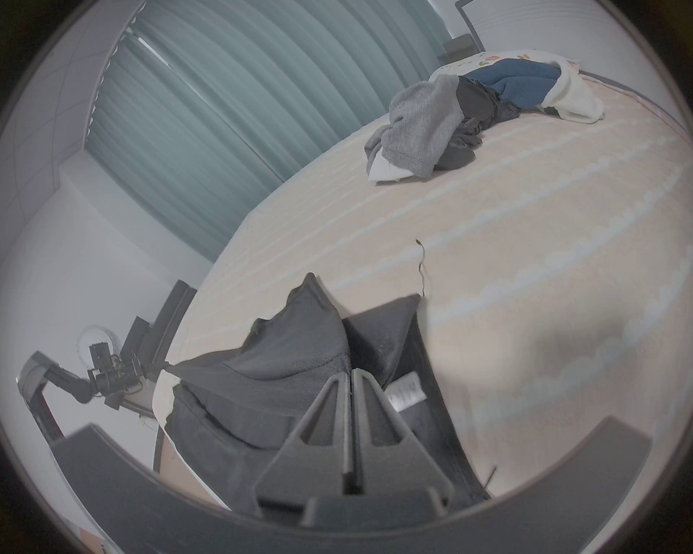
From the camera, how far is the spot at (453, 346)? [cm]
11.8 centimeters
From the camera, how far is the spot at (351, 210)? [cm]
32.2 centimeters
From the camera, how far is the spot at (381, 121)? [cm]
77.9 centimeters
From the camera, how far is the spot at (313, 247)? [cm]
32.5 centimeters
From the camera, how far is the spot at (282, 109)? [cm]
96.2 centimeters
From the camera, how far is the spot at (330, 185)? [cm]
50.7 centimeters
